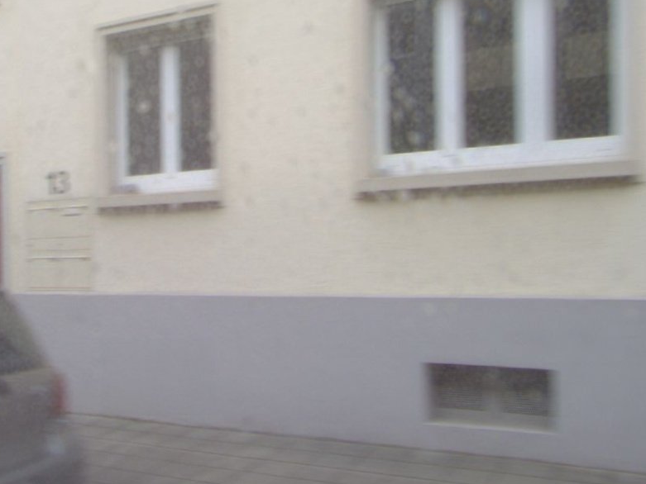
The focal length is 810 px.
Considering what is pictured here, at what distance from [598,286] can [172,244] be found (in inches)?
126

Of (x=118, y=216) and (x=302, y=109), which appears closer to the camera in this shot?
(x=302, y=109)

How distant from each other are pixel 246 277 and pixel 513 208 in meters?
2.03

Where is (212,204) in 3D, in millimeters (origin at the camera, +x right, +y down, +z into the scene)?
(-899, -295, 6528)

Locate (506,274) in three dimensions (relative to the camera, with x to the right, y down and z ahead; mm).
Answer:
(1197, 214, 5711)

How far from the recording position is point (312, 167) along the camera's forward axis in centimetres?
623

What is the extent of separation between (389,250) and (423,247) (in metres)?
0.24

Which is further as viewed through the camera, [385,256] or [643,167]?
[385,256]

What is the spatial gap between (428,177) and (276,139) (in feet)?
3.85

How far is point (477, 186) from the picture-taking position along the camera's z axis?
568 cm

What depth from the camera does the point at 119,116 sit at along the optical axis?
708 centimetres

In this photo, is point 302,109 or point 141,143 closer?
point 302,109

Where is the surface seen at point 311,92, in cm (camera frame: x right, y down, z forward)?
(-10, -108, 624)

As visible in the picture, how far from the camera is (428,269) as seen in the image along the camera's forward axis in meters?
5.90

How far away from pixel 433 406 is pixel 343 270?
113 cm

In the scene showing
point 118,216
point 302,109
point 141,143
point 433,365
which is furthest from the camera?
point 141,143

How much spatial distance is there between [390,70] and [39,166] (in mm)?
3310

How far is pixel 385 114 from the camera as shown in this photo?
6282 millimetres

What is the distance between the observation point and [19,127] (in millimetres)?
7532

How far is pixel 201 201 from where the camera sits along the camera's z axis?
651 centimetres

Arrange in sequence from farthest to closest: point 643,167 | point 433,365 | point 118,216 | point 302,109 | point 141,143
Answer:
point 141,143 > point 118,216 > point 302,109 > point 433,365 > point 643,167

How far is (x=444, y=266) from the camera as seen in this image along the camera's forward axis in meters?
5.85

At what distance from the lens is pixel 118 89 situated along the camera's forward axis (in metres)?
7.07
